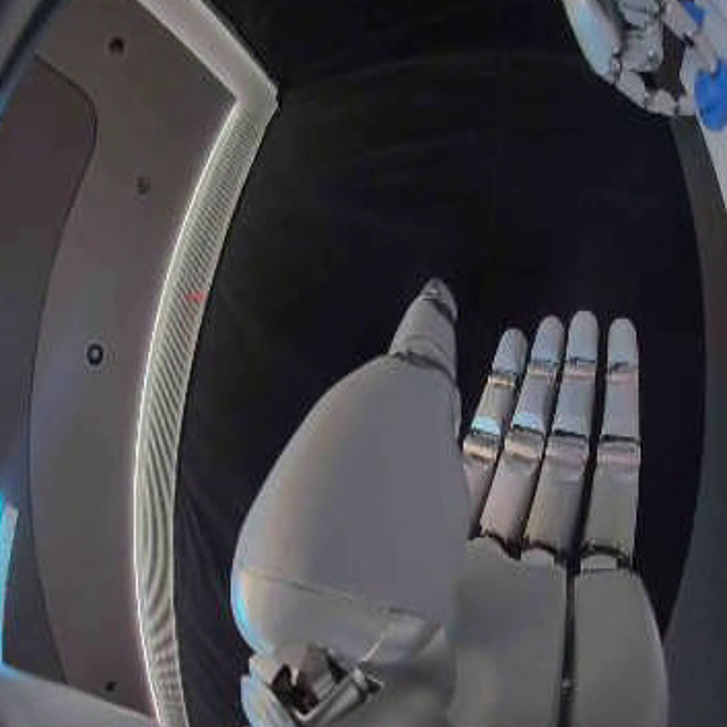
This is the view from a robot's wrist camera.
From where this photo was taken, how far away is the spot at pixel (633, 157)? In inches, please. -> 18.1 in, roughly.
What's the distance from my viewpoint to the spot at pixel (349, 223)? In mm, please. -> About 837 mm.
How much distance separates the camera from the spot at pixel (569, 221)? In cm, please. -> 52.5 cm or so.
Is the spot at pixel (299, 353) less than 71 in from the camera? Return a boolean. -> True
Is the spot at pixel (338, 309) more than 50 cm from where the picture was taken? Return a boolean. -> True
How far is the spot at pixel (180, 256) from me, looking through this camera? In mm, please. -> 1068 mm.
